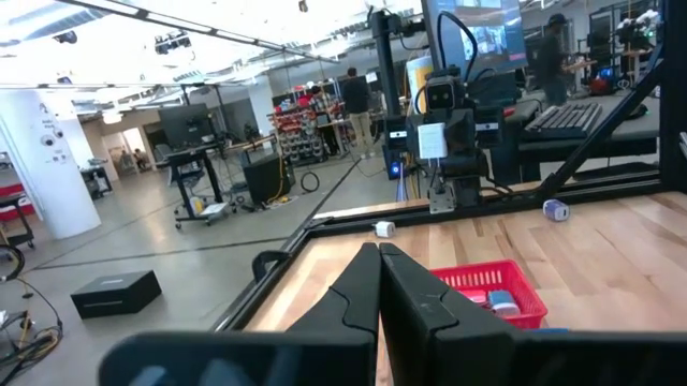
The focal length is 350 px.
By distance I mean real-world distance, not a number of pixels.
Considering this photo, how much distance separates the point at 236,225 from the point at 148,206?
223.6 centimetres

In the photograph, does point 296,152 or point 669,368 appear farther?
point 296,152

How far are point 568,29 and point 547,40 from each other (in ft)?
0.95

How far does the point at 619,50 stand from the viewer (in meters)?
4.23

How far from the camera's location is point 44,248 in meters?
4.48

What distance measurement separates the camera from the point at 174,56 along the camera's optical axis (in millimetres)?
4996

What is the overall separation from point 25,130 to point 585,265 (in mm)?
5751

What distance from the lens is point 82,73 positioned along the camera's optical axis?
187.62 inches

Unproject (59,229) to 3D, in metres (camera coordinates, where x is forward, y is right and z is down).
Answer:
(4.476, -3.740, 0.440)

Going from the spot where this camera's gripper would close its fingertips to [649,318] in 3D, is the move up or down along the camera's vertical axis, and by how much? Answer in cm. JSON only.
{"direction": "down", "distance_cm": 11.1}

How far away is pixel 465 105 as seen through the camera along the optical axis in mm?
554

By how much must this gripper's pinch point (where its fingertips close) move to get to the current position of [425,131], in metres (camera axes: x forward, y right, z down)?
(0.384, 0.102, -0.111)

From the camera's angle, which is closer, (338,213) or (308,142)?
(338,213)

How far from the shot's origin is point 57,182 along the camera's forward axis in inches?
174.36

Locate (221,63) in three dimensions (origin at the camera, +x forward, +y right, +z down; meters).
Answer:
(5.104, -1.845, -1.957)

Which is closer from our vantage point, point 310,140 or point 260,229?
point 260,229

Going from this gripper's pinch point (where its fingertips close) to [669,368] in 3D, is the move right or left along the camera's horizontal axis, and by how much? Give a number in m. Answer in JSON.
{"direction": "right", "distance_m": 0.024}

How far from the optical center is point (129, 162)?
5.41 meters

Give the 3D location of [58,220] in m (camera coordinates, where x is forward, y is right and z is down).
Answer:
(4.455, -3.736, 0.313)

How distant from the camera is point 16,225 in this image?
459.5cm

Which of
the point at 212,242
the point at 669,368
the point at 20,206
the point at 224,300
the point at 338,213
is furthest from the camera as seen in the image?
the point at 20,206

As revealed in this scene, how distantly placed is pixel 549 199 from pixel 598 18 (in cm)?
494.0

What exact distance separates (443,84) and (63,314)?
3373 millimetres

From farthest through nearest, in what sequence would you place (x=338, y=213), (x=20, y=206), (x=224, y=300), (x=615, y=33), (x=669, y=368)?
1. (x=20, y=206)
2. (x=615, y=33)
3. (x=224, y=300)
4. (x=338, y=213)
5. (x=669, y=368)

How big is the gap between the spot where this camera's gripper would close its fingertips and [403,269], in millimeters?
25

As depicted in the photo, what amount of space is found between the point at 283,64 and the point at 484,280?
5271 mm

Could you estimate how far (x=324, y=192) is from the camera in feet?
14.21
